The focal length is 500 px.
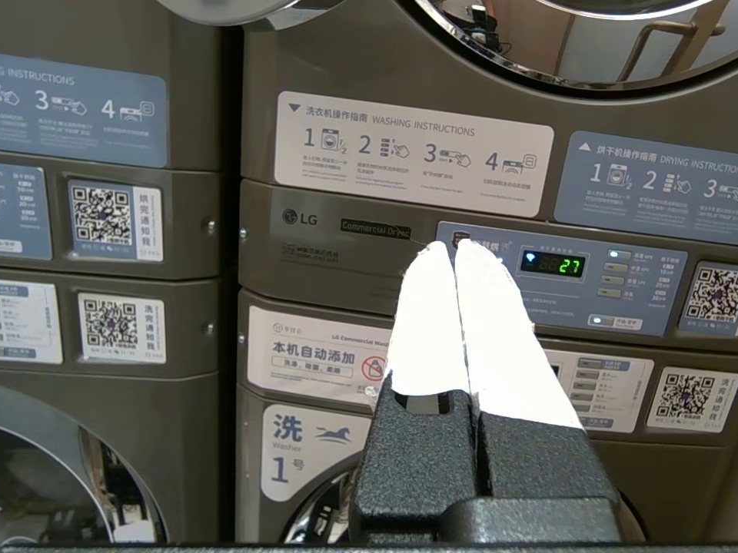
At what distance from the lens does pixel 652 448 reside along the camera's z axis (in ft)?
1.995

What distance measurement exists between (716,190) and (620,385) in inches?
9.58

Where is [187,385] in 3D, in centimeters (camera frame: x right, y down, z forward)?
(-23.1, 13.9, 66.2)

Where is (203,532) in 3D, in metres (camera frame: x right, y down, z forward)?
(-0.239, 0.373, 0.746)

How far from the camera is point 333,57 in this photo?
495mm

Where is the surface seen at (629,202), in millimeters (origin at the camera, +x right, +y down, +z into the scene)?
(272, -78, 500)

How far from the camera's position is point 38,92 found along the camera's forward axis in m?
0.537

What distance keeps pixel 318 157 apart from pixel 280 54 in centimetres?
10.6

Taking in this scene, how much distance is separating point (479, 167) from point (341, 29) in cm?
18.9

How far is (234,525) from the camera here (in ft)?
2.438

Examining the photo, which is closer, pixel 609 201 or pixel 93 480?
pixel 609 201

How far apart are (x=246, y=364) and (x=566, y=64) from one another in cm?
49.1

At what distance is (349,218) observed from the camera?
54.2cm

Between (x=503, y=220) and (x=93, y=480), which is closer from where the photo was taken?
(x=503, y=220)

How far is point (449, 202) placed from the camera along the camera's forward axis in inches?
20.47

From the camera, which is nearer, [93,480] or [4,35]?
[4,35]

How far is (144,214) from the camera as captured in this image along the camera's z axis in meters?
0.584

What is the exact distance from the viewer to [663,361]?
0.563m

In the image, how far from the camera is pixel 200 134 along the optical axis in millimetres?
569

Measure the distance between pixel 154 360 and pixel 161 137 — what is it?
0.272 metres

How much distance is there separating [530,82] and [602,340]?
11.73 inches
